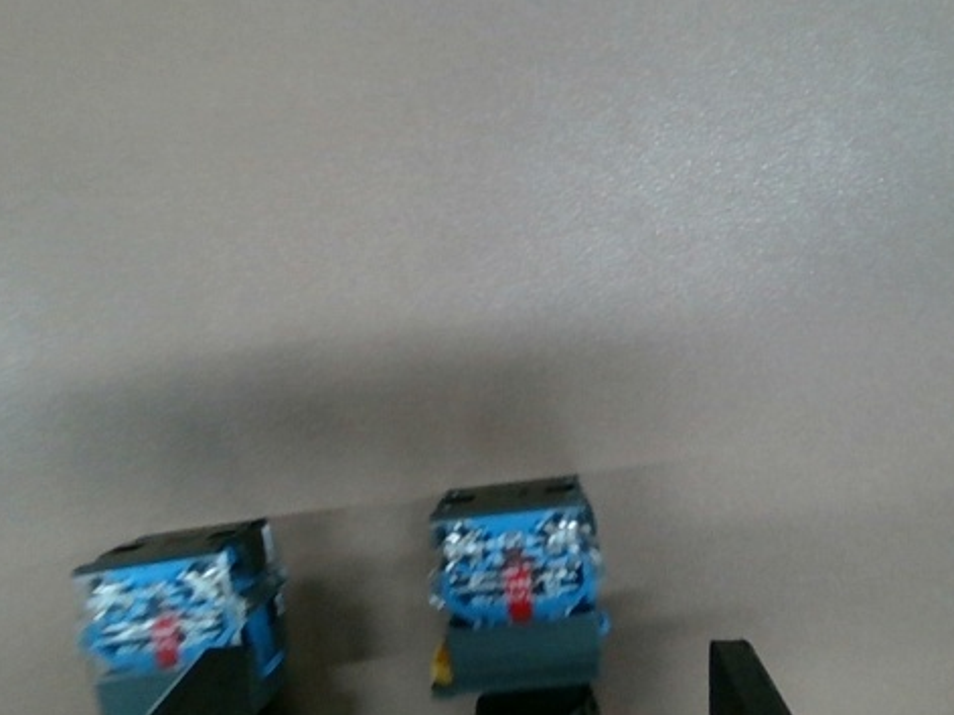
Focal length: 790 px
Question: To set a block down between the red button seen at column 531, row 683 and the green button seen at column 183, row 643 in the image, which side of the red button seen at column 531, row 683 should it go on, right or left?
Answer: left

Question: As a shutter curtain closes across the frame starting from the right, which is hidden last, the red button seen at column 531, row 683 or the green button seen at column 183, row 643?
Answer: the green button

